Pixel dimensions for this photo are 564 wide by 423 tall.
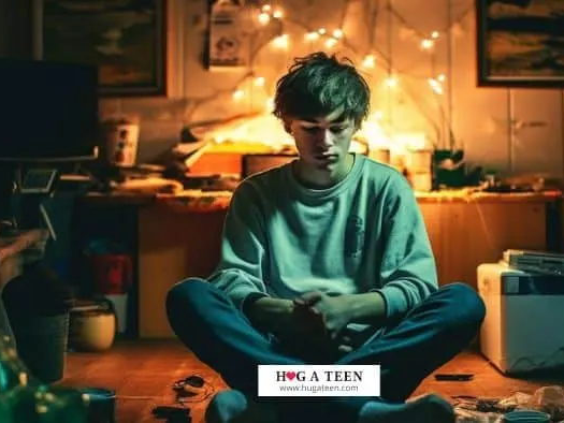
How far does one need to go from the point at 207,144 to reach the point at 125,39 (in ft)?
2.02

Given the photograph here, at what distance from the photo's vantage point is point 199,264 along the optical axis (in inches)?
138

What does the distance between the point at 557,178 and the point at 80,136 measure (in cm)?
205

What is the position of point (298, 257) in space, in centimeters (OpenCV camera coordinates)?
(4, 10, 195)

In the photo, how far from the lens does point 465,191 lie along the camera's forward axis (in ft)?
11.3

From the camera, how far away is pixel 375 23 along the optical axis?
376 cm

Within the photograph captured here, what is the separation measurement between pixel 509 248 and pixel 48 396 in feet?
8.09

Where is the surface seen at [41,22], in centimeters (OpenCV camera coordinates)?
(-106, -83, 378)

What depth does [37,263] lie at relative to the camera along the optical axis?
9.76ft

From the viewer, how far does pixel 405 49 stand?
148 inches

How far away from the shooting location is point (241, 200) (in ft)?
6.61

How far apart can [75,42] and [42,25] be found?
0.16m

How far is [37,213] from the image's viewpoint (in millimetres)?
3240

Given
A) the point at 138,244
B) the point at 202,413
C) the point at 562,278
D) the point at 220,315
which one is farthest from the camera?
the point at 138,244

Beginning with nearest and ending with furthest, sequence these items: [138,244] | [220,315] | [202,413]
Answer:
[220,315] < [202,413] < [138,244]

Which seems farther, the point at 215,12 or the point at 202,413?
the point at 215,12

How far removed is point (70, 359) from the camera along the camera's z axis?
10.3 ft

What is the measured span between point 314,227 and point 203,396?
0.78 metres

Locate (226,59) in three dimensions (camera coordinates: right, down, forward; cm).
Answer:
(-25, -67, 378)

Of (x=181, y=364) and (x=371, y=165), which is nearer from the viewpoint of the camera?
(x=371, y=165)

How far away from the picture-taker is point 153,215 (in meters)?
3.49

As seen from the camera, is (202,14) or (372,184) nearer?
(372,184)

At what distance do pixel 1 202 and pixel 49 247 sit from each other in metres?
0.59
